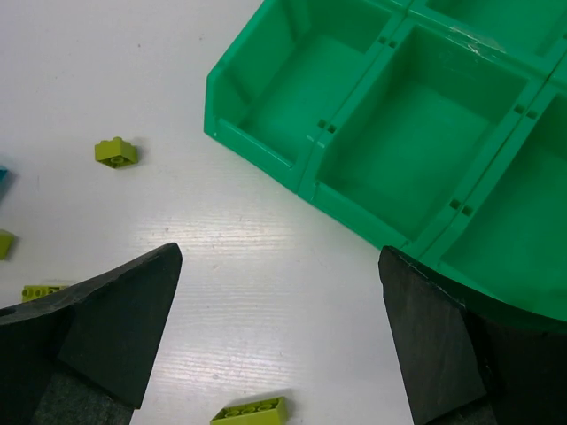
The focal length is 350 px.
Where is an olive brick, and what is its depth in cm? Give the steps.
Position in the image: (116, 152)
Opposite edges: (94, 158), (136, 147)
Size in the image = sqrt((136 - 94)^2 + (158 - 147)^2) = 43 px
Physical size ≈ 4.5 cm
Distance = focal length * physical size / size in the image = 350 * 4.5 / 43 = 36.6 cm
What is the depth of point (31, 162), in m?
0.428
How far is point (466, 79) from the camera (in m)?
0.306
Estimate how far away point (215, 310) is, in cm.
35.5
